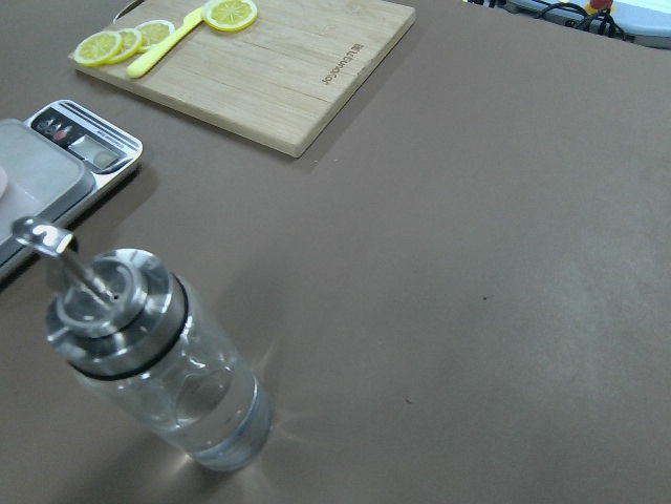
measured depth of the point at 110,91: 541 millimeters
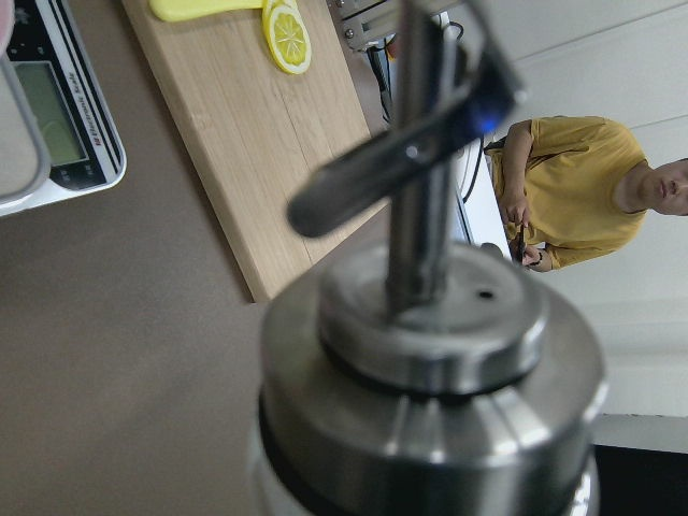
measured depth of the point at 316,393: 128 millimeters
